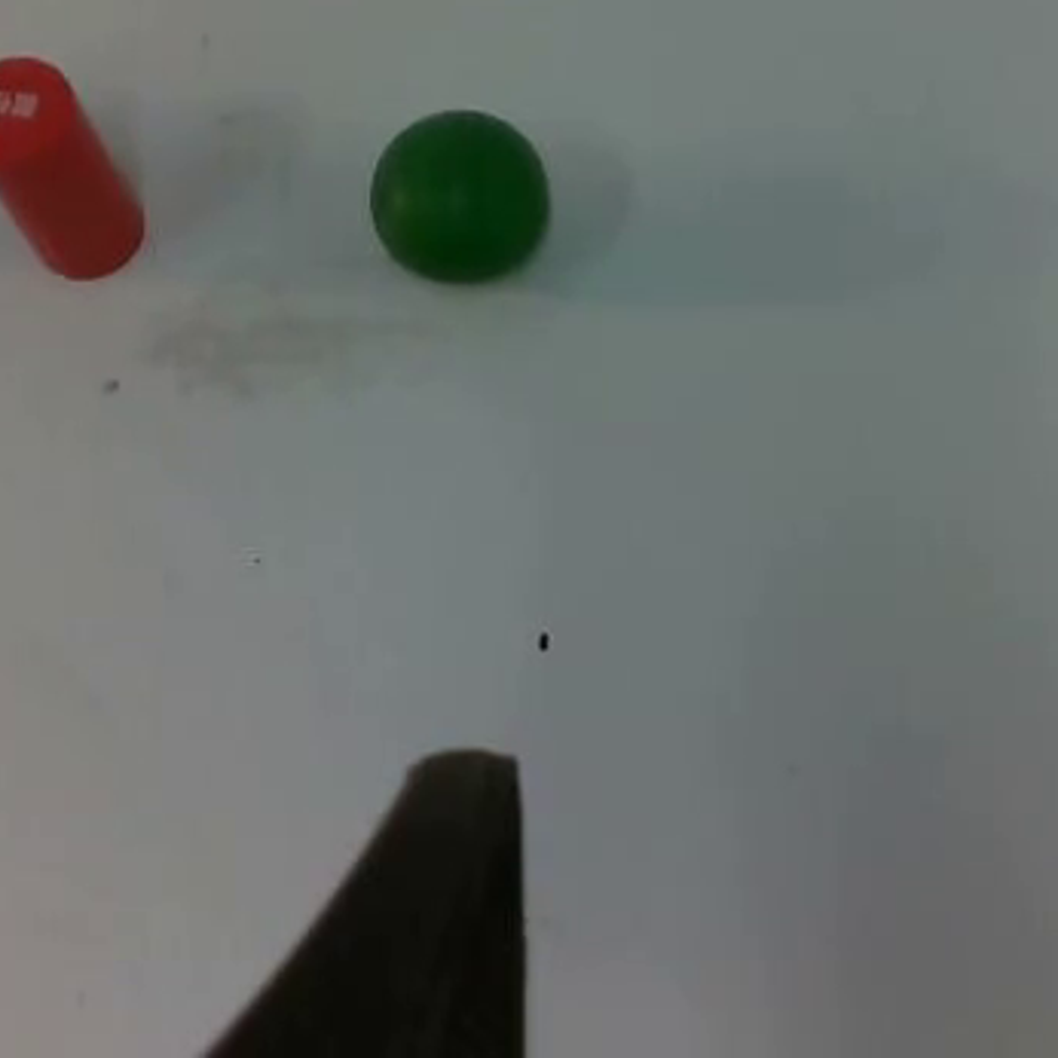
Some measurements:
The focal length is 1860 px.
Question: Reading the picture like a line of English text, which of the red cylinder at (22, 123) or the green ball at (457, 184) would you reach first?
Answer: the red cylinder

Question: If the aim is to nudge the red cylinder at (22, 123) so it ends up further from the green ball at (457, 184), should the gripper contact the red cylinder at (22, 123) on its right or left side from the camera's perspective?
Answer: right

